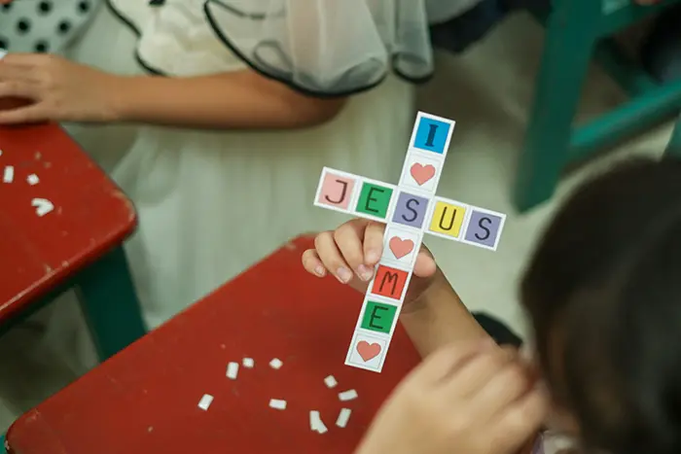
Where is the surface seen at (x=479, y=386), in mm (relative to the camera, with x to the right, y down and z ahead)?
(89, 102, 534)

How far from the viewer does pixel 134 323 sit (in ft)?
2.88

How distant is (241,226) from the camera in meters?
1.01

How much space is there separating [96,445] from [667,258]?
441mm

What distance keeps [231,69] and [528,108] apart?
810mm

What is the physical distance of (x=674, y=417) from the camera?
417 millimetres

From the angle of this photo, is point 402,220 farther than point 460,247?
No

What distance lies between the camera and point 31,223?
0.73 meters

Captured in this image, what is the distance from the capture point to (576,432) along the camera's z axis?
48 centimetres

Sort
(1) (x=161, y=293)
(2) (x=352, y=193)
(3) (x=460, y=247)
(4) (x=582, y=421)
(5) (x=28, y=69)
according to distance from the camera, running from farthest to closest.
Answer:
(3) (x=460, y=247) > (1) (x=161, y=293) > (5) (x=28, y=69) > (2) (x=352, y=193) > (4) (x=582, y=421)

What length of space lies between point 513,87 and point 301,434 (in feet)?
3.74

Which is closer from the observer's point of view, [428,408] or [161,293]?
[428,408]

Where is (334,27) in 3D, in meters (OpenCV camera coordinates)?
(-0.01, -0.20, 0.84)

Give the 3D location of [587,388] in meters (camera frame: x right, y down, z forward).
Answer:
(0.13, 0.09, 0.44)

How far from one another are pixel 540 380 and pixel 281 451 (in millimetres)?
218

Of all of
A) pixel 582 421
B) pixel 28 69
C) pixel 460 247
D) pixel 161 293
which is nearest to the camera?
pixel 582 421

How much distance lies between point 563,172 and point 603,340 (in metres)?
1.10

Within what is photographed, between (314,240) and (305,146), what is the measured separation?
0.90 feet

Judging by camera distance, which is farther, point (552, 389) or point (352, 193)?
point (352, 193)

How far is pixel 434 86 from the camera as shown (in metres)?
1.62

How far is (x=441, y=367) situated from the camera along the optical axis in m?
0.55

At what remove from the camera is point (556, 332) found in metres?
0.46

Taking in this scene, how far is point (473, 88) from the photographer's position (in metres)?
1.62
